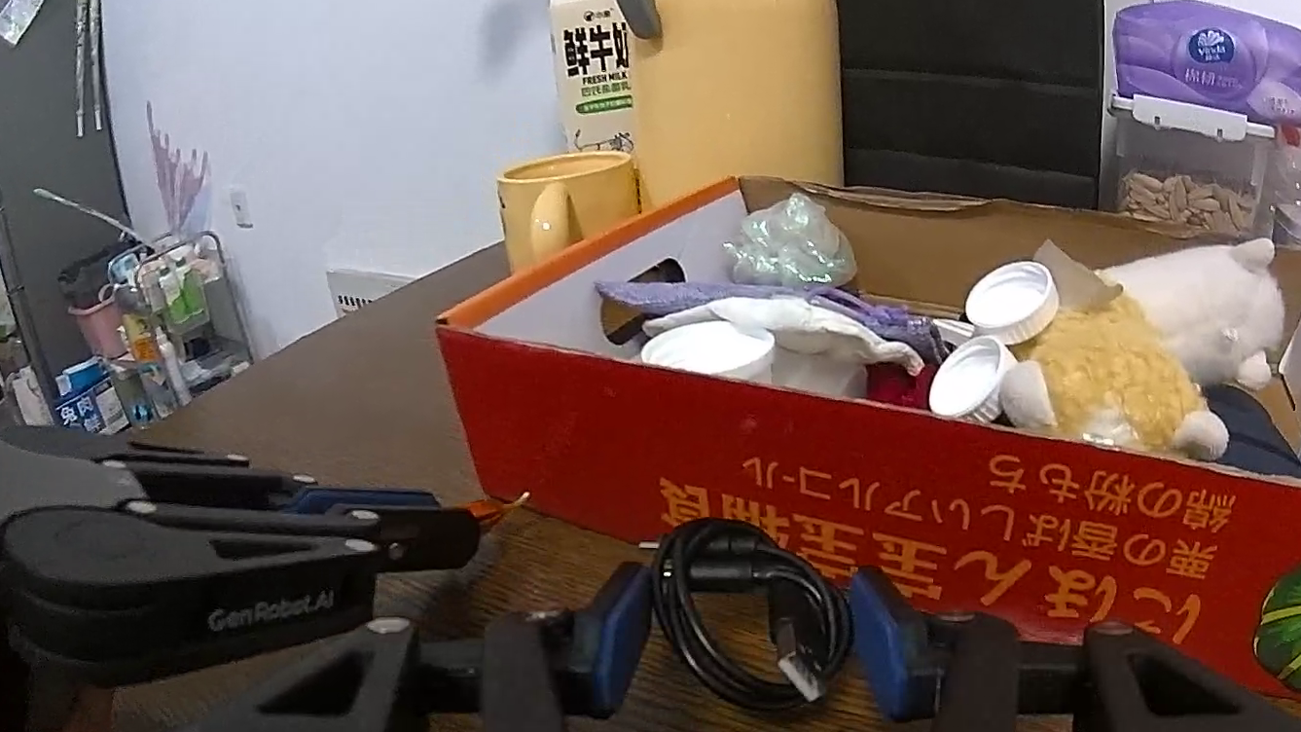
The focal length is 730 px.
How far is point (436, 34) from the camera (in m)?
0.809
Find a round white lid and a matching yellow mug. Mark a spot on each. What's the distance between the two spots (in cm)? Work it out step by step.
Round white lid: at (1011, 302), depth ~ 21.3 cm
Matching yellow mug: at (557, 201), depth ~ 41.0 cm
Offset in the image plane ~ 21.7 cm
Depth offset = 41.0 - 21.3 = 19.7 cm
Distance = sqrt(offset in the image plane**2 + depth offset**2) = sqrt(21.7**2 + 19.7**2) = 29.3 cm
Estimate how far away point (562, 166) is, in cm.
49.7
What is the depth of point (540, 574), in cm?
22.2
